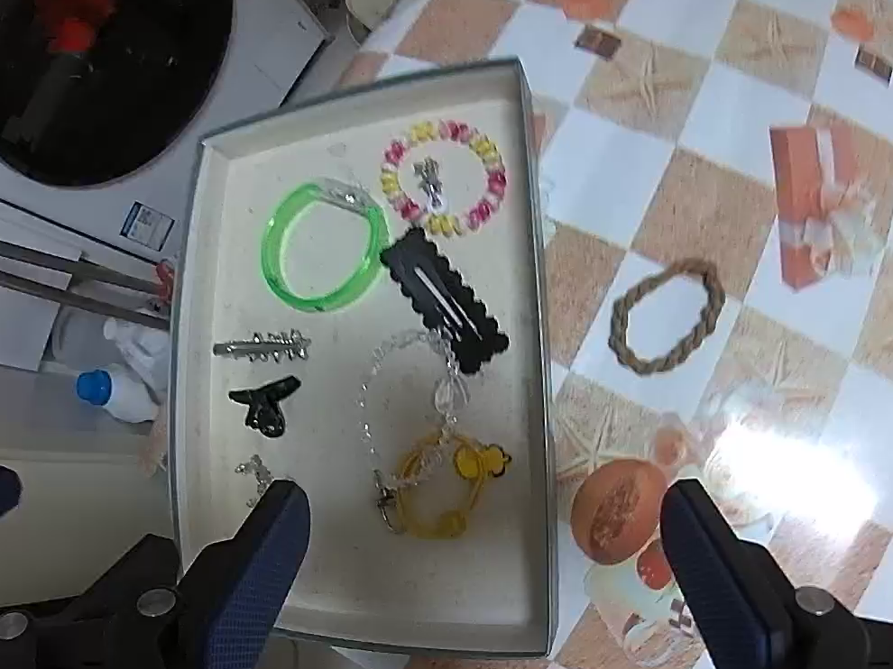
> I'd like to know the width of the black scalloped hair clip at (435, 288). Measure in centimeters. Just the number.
3
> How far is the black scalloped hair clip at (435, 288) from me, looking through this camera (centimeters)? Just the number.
28
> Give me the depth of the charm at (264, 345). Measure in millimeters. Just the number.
296
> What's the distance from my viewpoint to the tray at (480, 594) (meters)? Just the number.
0.25
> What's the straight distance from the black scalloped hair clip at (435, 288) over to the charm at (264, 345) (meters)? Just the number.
0.10
